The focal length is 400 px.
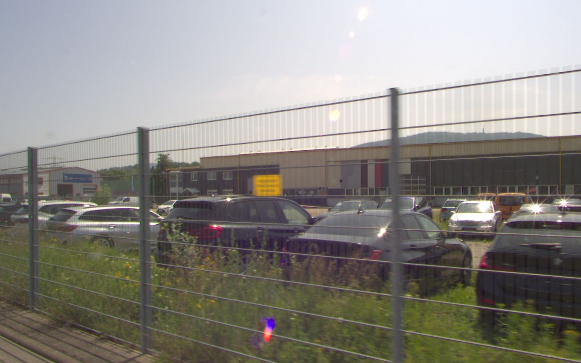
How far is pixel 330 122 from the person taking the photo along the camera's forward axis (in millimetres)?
2675

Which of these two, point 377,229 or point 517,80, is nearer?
point 517,80

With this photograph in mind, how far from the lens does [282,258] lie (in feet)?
16.2

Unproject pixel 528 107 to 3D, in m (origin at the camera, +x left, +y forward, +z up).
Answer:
(-1.24, 2.09, 0.37)

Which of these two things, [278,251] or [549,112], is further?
[278,251]

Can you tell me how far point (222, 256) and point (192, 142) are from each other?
234 centimetres

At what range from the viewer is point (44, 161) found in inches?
203

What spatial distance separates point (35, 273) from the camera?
5.31 metres

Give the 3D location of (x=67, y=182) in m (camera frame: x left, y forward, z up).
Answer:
(2.61, 4.77, -0.02)

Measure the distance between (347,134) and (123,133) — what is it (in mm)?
2549

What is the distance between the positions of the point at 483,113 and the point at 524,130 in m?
0.23

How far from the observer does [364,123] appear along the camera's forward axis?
2519mm

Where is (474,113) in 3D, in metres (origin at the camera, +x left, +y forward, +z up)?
(-1.01, 2.21, 0.36)

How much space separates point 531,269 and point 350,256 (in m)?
2.01

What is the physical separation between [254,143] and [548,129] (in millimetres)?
1904

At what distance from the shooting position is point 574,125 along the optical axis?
1958 mm

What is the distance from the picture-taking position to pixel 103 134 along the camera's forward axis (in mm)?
4231

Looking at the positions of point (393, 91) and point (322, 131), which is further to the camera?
point (322, 131)

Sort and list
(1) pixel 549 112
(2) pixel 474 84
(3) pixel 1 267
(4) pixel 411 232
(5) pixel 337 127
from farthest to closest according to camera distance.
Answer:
(3) pixel 1 267, (5) pixel 337 127, (4) pixel 411 232, (2) pixel 474 84, (1) pixel 549 112

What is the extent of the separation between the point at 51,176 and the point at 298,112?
146 inches

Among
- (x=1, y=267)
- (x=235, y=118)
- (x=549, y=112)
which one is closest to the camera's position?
(x=549, y=112)

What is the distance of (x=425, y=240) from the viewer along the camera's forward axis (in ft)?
7.45

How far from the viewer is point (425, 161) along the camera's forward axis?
2350mm
